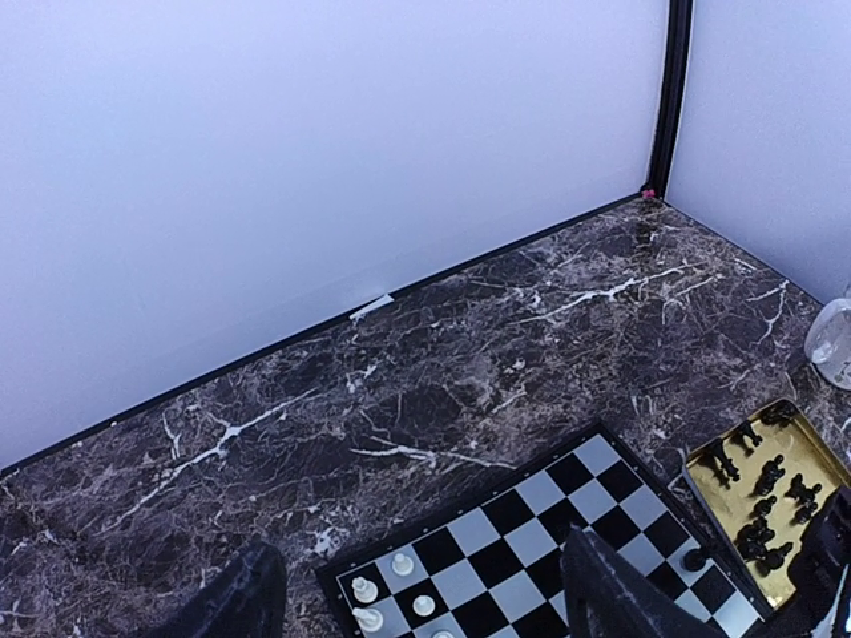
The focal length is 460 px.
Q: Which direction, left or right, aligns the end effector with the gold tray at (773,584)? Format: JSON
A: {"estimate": "right"}
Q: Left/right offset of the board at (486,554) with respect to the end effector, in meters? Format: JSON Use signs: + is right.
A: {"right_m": 0.051}
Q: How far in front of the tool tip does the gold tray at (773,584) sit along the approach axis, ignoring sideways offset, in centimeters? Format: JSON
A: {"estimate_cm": 8.2}
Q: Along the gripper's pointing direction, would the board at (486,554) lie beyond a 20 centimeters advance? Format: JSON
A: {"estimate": false}
